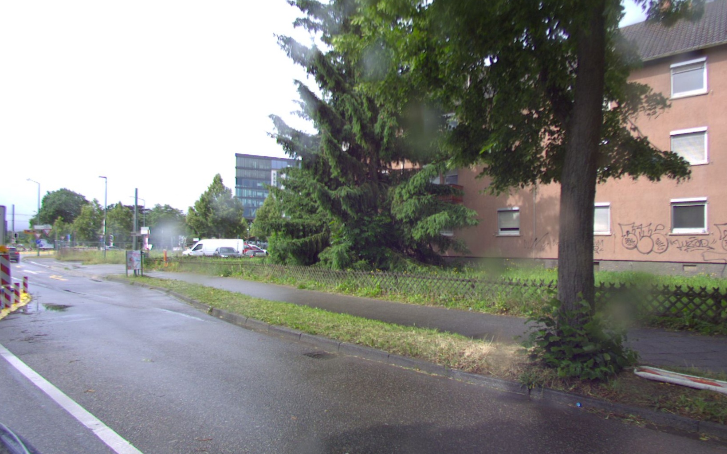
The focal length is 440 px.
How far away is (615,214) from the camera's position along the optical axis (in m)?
19.3

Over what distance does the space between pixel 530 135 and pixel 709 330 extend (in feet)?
14.9

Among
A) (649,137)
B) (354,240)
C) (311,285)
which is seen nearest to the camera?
(649,137)

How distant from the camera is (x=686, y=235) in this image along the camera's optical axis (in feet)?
57.3

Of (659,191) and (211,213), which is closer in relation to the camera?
(659,191)

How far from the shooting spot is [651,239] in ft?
60.2

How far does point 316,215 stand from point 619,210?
44.0 feet

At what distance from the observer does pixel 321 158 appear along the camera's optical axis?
18539 mm

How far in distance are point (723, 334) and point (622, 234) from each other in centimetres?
1372

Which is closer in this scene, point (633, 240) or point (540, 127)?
point (540, 127)

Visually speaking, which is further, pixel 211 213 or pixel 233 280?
pixel 211 213

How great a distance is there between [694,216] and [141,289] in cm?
2491

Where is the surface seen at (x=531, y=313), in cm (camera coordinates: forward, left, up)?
(873, -338, -169)

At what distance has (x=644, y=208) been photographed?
18.6 meters

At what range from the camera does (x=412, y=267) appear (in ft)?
54.6

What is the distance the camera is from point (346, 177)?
705 inches

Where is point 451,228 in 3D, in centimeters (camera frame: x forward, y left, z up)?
(1873, -378, -9)

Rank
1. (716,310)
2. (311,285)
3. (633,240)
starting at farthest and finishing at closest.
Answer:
1. (633,240)
2. (311,285)
3. (716,310)

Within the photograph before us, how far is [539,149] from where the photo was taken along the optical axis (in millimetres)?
5204

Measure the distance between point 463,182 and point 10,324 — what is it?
20.5 meters

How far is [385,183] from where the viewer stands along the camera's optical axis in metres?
20.9

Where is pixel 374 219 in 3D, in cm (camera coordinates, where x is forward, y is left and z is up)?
(2052, -53, 34)

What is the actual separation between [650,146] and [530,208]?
55.8 feet
